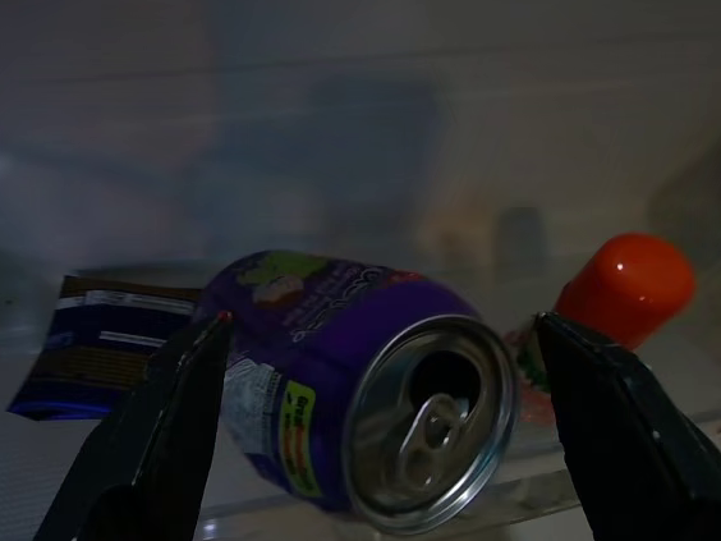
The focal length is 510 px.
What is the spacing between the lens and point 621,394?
0.259ft

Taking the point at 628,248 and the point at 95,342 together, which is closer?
the point at 628,248

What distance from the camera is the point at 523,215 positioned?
0.28m

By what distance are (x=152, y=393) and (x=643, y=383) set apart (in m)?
0.08

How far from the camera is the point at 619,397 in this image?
7.9 cm

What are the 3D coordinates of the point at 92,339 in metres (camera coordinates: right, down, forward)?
(-0.116, 0.030, 0.217)

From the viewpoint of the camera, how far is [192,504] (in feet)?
0.26

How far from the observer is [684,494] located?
6.5cm

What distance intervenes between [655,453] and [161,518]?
6.9 cm

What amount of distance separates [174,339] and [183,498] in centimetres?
2.7

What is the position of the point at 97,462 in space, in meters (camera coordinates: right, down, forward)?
(-0.035, 0.025, 0.066)

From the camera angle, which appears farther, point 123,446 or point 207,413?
point 207,413

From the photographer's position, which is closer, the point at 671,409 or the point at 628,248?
the point at 671,409

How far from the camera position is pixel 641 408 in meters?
0.08

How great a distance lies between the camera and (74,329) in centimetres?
22.1

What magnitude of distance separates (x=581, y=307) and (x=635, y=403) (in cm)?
10.8

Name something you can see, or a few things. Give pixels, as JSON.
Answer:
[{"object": "purple drink can", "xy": [347, 384]}]

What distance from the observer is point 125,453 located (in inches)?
2.63
